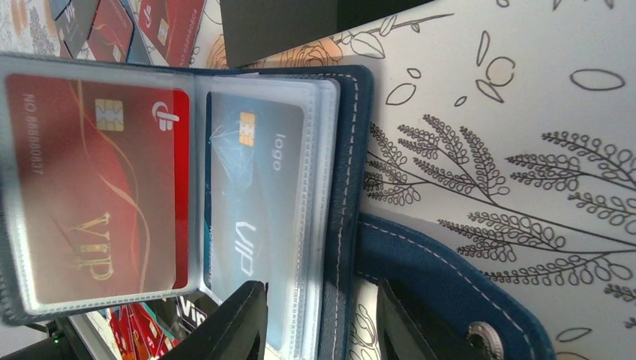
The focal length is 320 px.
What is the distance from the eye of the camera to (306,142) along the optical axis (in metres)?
0.090

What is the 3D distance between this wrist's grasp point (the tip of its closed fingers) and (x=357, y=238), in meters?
0.020

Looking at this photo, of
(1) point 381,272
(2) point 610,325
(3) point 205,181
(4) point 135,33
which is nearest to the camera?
(2) point 610,325

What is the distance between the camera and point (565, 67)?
2.43 inches

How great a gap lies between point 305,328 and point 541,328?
0.066m

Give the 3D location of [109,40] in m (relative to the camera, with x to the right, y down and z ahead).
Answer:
(-0.131, -0.088, 0.198)

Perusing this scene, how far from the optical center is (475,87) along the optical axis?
2.85 inches

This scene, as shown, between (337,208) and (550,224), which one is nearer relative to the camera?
(550,224)

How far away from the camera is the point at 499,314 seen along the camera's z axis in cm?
7.4

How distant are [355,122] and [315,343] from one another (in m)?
0.073

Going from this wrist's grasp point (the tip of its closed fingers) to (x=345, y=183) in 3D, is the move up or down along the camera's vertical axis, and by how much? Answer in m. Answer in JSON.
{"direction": "up", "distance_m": 0.034}

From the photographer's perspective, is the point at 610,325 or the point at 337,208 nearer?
the point at 610,325

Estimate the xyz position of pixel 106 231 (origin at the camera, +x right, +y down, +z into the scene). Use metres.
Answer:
(-0.077, 0.017, 0.114)

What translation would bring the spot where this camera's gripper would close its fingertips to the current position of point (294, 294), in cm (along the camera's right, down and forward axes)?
(-1.0, 0.2, 0.8)

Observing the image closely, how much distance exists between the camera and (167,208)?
126mm

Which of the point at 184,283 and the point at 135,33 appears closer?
the point at 184,283

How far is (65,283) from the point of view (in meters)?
0.113

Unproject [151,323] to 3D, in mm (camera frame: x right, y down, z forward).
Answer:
(-119, 100, 227)

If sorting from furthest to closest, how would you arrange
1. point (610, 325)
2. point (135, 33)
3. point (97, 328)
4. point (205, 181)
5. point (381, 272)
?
point (97, 328)
point (135, 33)
point (205, 181)
point (381, 272)
point (610, 325)

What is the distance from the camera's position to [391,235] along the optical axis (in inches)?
3.53

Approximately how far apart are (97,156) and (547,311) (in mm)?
134

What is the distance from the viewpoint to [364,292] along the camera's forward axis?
10.0 centimetres

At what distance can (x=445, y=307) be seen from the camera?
0.268 ft

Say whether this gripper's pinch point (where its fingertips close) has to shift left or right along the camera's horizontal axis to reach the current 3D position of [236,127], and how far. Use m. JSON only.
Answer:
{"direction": "left", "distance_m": 0.030}

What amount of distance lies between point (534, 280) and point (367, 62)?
0.067 metres

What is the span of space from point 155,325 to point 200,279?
11.4 centimetres

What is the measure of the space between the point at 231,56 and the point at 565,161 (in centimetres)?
11.3
